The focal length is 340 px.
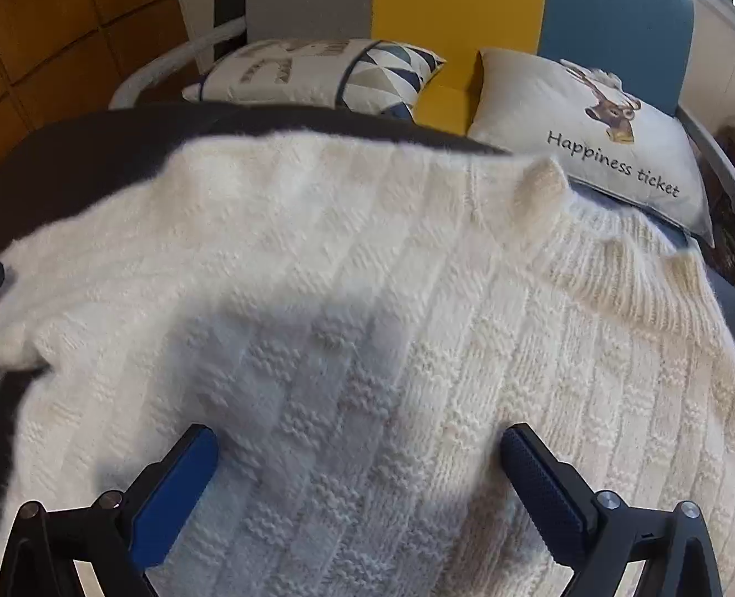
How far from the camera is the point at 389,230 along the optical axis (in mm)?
139

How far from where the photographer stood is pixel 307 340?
11.2 centimetres

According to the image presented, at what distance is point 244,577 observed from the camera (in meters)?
0.073

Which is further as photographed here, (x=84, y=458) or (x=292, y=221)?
(x=292, y=221)

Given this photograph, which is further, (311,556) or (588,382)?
(588,382)

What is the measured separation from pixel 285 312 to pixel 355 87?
1.772 feet

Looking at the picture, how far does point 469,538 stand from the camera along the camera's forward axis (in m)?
0.080

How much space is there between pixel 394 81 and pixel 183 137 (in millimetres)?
411

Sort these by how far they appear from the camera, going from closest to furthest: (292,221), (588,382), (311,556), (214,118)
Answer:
(311,556) → (588,382) → (292,221) → (214,118)

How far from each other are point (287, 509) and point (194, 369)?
5.8 centimetres

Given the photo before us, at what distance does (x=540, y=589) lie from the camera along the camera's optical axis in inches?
2.67

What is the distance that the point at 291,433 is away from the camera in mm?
97

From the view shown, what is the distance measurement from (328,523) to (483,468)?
0.165ft

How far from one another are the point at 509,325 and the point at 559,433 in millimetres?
42

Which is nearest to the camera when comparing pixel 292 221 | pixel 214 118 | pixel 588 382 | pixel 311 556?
pixel 311 556

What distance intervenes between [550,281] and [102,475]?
0.190 metres

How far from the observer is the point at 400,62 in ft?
1.750

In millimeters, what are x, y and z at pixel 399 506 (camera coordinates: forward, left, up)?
(87, -10, -61)

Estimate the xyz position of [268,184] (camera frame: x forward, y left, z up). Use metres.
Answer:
(0.155, 0.048, 0.056)

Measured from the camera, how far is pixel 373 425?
0.099 meters

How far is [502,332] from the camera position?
0.112 meters

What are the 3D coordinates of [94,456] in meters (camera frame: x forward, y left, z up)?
(0.087, 0.103, -0.057)

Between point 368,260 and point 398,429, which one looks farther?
point 368,260
